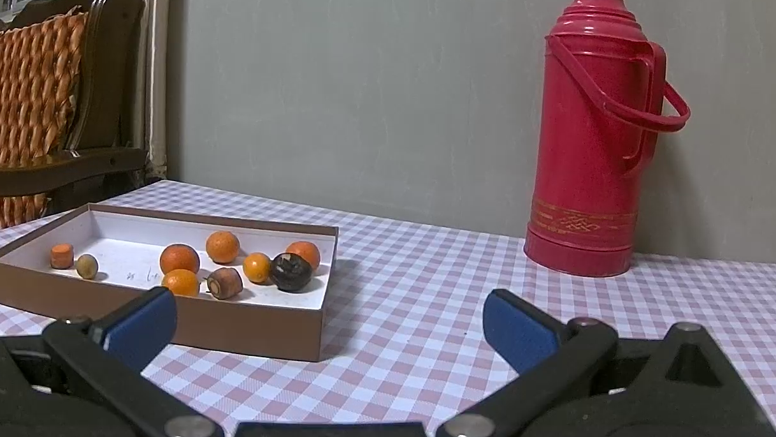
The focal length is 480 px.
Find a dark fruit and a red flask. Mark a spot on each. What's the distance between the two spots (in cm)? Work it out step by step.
Dark fruit: pixel (291, 272), depth ≈ 46.7 cm
Red flask: pixel (606, 85), depth ≈ 47.6 cm
Offset in the image plane ≈ 41.0 cm
Depth offset = 47.6 - 46.7 = 0.9 cm
Total distance = √(offset in the image plane² + depth offset²) = √(41.0² + 0.9²) = 41.0 cm
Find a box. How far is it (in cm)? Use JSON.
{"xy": [266, 321], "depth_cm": 34.4}
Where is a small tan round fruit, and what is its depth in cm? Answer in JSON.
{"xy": [223, 283], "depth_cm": 43.3}
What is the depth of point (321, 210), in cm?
77.1
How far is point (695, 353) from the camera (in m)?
0.068
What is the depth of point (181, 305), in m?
0.346
